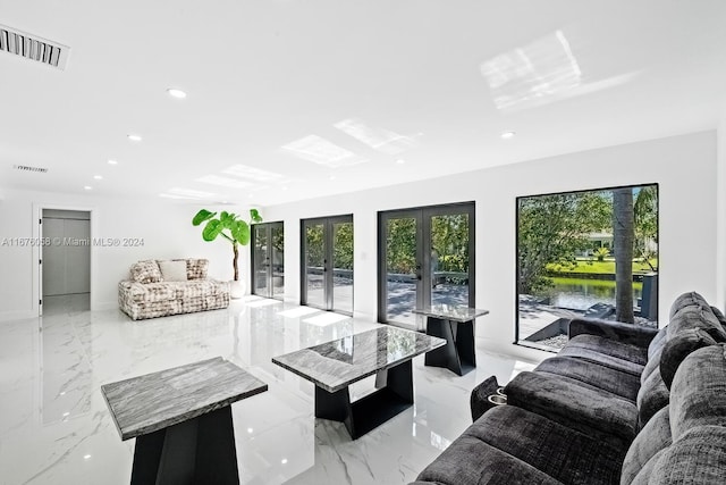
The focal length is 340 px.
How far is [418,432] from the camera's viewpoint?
249cm

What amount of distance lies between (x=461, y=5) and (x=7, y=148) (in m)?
4.64

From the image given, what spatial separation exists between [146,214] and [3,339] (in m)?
3.42

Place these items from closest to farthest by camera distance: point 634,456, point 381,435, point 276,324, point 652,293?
point 634,456 → point 381,435 → point 652,293 → point 276,324

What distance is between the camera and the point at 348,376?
6.85 feet

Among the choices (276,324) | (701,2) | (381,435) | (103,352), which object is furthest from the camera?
(276,324)

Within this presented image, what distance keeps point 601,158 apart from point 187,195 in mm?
6898

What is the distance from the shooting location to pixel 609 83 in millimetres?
2156

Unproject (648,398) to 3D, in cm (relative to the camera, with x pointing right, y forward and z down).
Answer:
(125, 148, 68)

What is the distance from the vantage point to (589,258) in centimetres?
383

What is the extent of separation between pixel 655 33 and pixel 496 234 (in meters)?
2.85

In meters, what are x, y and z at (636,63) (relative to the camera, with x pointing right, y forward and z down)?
(1.55, 1.92, -1.01)

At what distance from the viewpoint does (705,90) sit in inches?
88.5

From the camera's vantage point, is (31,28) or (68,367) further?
(68,367)

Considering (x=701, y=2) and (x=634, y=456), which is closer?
(x=634, y=456)

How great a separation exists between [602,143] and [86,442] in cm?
505

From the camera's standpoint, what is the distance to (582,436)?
1.64m

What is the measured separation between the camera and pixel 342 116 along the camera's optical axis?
2.65 meters

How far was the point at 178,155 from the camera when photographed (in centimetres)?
378

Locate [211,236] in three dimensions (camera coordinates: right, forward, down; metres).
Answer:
(-3.47, 7.77, -0.13)

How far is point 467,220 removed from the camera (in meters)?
4.72

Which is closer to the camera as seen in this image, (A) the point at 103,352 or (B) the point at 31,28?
(B) the point at 31,28

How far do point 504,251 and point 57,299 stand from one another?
10268 mm
